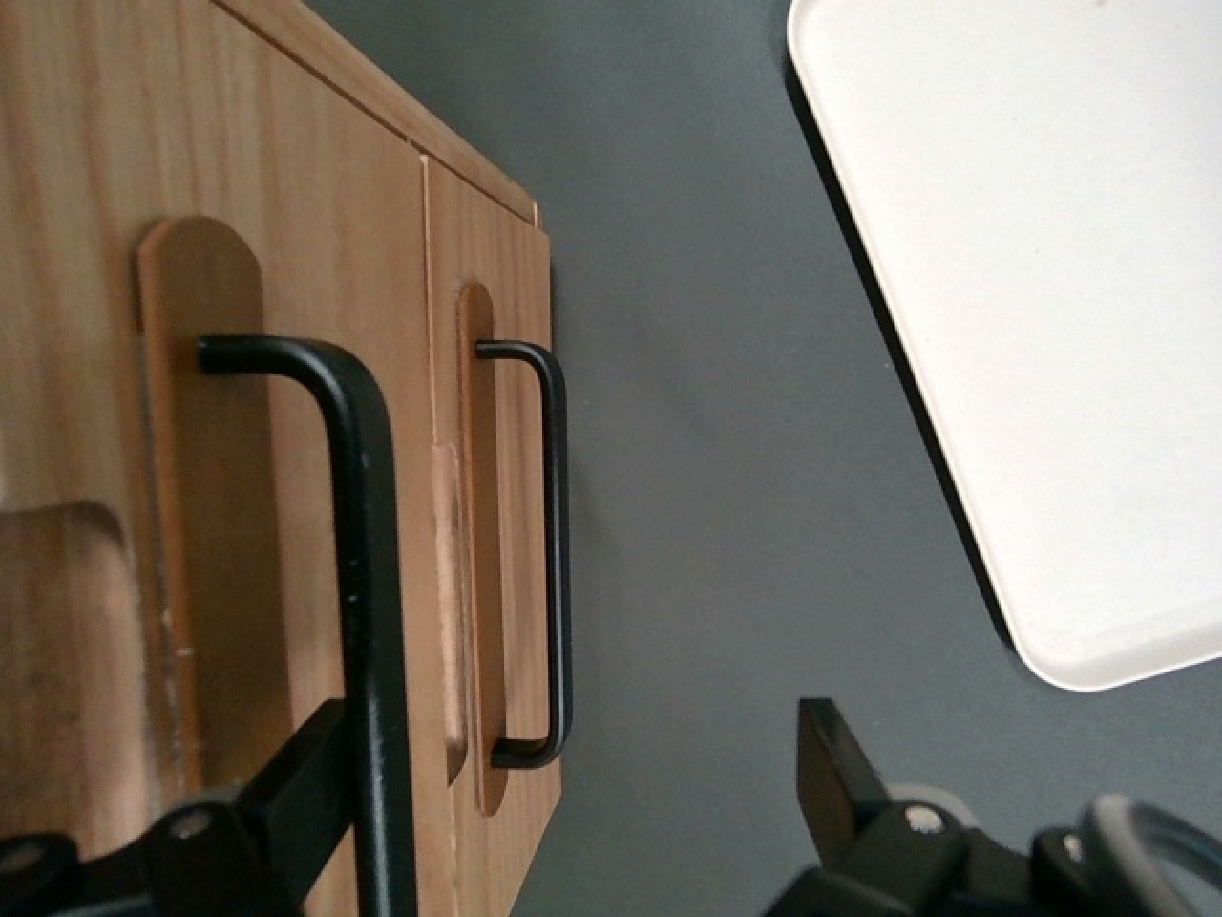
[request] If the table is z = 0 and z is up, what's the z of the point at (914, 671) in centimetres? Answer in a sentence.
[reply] It's 0.0 centimetres up.
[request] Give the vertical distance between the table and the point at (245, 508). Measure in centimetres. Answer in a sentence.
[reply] It's 26.9 centimetres up.
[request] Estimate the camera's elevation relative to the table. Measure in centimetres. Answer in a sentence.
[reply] The camera is at 39.5 centimetres.
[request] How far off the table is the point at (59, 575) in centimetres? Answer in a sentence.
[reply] Its height is 30.3 centimetres.
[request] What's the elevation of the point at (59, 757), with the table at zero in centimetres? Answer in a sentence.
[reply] It's 30.6 centimetres up.
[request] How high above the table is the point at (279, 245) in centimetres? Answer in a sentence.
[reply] It's 24.7 centimetres up.
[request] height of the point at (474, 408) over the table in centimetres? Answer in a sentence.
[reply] Its height is 13.7 centimetres.
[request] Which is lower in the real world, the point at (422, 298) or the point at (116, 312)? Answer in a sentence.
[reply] It's the point at (422, 298).
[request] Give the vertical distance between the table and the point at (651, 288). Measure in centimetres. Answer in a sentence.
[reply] It's 0.0 centimetres up.
